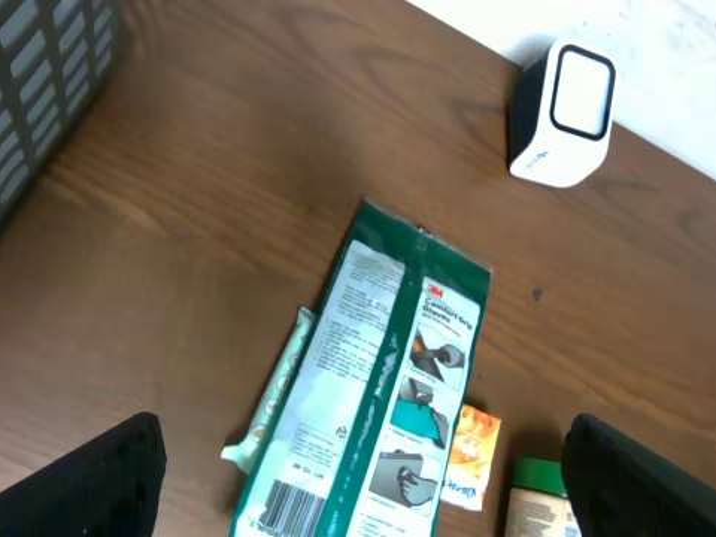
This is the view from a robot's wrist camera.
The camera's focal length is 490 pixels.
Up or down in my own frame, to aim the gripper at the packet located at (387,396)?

Go down.

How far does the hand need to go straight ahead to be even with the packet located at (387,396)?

Roughly 0.211 m.

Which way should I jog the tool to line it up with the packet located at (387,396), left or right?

From what I can see, right.

